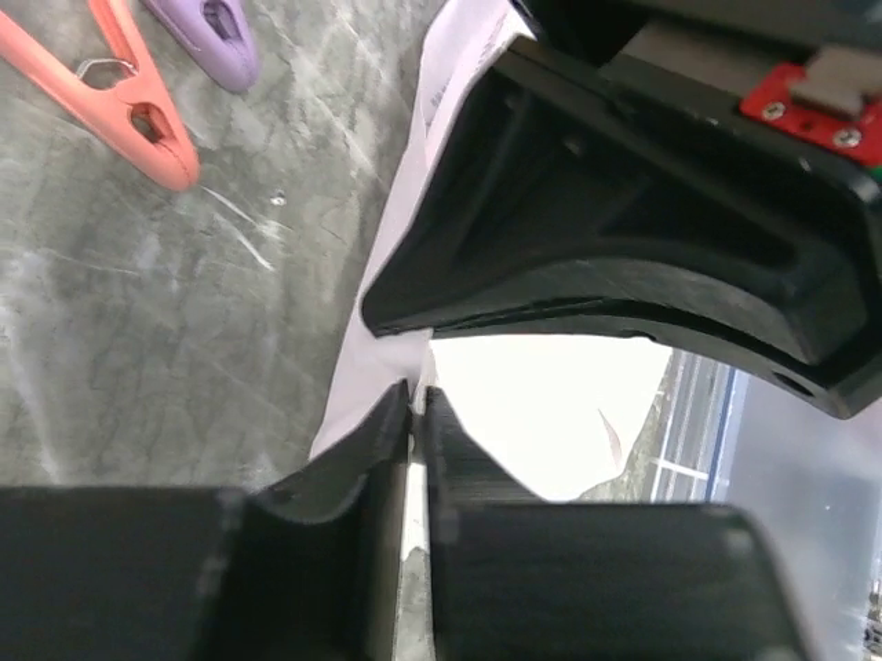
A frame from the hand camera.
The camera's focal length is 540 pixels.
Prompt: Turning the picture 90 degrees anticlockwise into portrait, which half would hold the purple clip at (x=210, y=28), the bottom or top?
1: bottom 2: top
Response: 1: bottom

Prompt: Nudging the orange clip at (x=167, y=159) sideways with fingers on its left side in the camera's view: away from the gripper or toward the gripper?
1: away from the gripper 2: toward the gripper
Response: 2: toward the gripper

